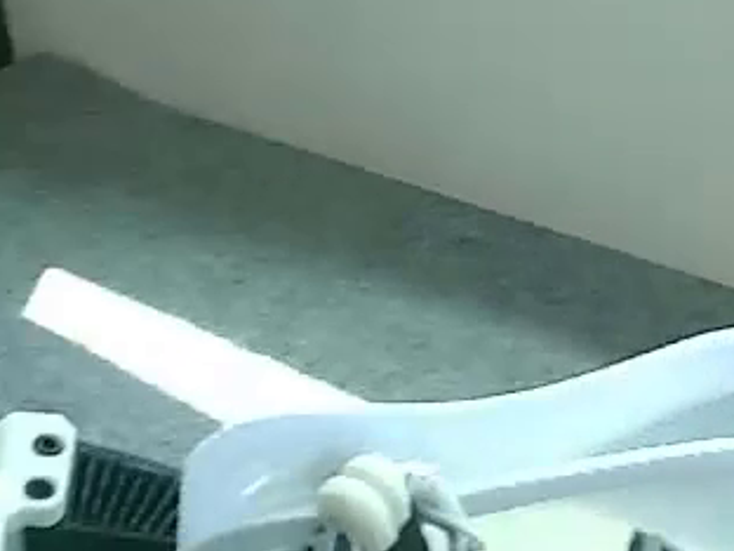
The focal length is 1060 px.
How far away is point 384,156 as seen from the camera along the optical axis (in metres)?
0.700

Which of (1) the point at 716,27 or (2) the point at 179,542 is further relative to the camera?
(1) the point at 716,27

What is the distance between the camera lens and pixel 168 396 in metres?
0.499

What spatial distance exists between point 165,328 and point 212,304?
30 millimetres

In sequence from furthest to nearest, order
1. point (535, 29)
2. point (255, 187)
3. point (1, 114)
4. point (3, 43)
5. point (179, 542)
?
point (3, 43)
point (1, 114)
point (255, 187)
point (535, 29)
point (179, 542)

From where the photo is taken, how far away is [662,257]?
0.609m

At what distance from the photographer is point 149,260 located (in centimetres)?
59.7

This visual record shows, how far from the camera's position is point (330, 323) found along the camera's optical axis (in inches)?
21.52

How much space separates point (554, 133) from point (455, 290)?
116mm

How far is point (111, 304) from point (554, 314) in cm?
23.1

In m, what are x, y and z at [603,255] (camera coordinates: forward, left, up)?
(0.602, -0.135, 0.012)

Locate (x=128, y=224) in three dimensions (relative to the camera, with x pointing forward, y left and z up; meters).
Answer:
(0.629, 0.138, 0.029)

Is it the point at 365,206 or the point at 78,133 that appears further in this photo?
the point at 78,133

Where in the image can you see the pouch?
(638,436)

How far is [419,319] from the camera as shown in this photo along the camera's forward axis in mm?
550

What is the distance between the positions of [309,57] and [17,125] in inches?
8.01

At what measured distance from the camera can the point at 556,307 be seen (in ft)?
1.833

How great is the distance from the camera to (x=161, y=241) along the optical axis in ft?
2.014
